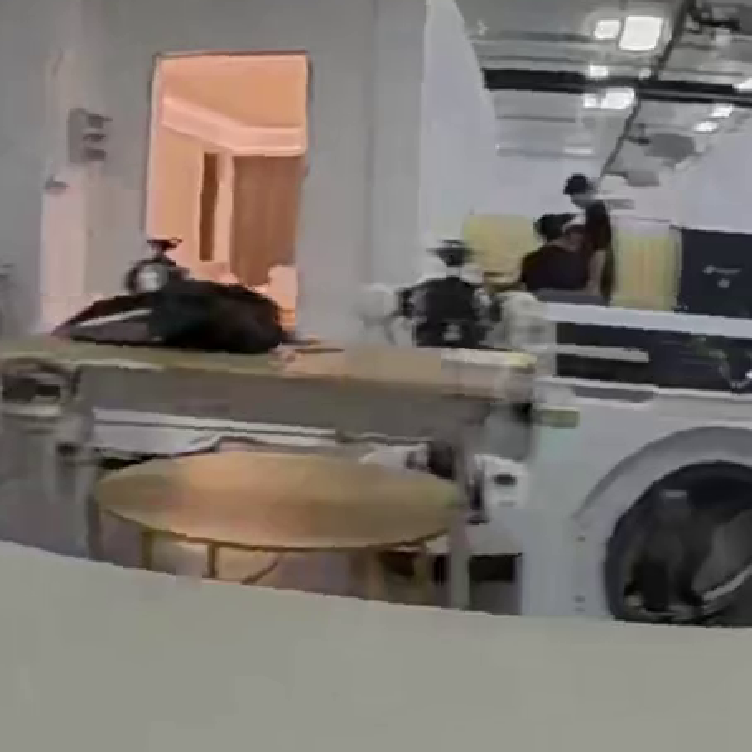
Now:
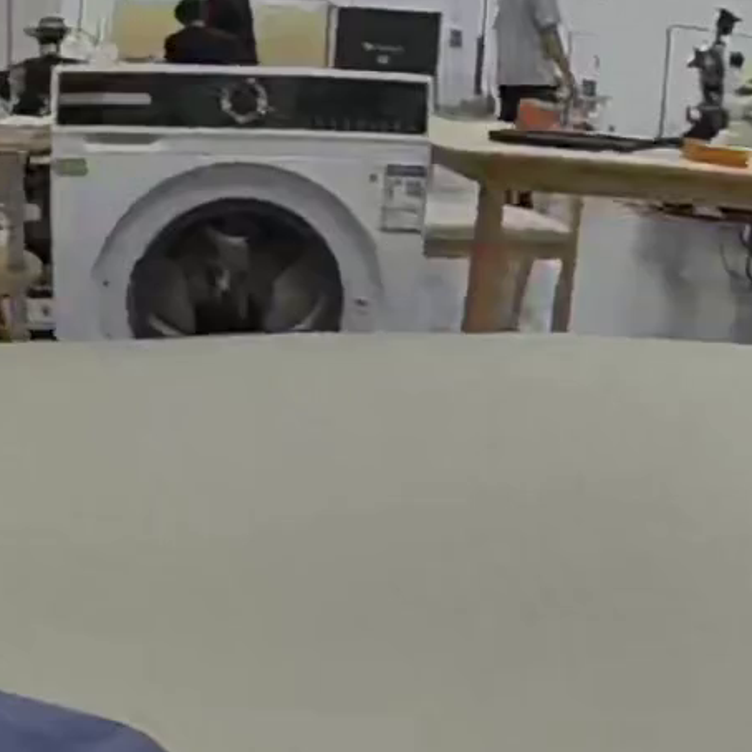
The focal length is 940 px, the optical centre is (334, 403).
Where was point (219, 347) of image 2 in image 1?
out of view
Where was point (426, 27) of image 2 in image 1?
out of view
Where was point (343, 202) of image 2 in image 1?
out of view
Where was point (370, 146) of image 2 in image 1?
out of view
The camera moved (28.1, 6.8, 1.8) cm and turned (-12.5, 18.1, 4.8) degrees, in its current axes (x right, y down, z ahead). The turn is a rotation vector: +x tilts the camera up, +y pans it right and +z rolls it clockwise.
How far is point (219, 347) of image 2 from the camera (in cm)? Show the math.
In image 1: out of view, so can't triangulate
Depth ≈ 95.6 cm
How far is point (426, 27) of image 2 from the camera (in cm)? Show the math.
In image 1: out of view, so can't triangulate
Depth ≈ 757.0 cm
